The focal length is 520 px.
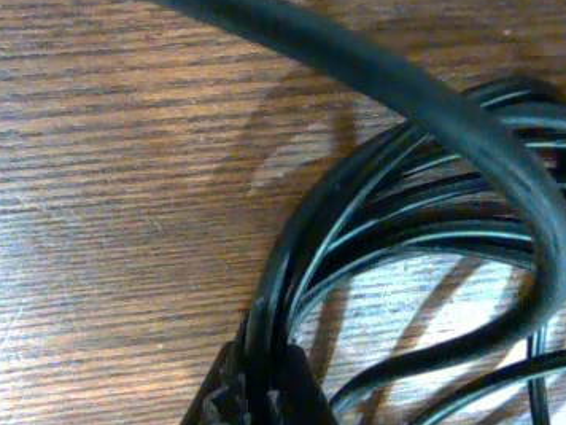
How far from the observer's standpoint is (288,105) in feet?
0.274

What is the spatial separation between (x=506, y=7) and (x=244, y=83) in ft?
0.145

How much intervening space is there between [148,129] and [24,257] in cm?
3.2

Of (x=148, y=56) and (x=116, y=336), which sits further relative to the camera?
(x=116, y=336)

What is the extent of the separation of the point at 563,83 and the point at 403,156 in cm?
3.3

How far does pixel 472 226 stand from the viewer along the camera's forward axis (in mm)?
94

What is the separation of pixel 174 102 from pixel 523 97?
5.8 cm

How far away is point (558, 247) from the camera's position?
8.5 centimetres

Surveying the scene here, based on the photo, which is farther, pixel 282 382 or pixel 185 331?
pixel 185 331

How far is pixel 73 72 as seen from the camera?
76 mm

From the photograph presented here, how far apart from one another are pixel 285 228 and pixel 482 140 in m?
0.035

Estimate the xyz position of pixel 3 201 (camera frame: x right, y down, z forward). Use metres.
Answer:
(-0.045, -0.002, 0.083)

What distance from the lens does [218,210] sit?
0.295 ft

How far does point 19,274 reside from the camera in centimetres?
8.9

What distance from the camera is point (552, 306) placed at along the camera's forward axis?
0.323 feet

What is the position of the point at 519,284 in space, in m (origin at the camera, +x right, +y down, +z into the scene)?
(0.049, 0.015, 0.109)

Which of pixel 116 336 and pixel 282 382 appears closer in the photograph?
pixel 282 382

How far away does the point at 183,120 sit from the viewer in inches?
3.22

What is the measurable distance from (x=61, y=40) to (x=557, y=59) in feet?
0.264

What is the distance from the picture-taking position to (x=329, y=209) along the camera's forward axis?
0.087m

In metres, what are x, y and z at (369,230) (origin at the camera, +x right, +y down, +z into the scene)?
(0.015, 0.003, 0.093)
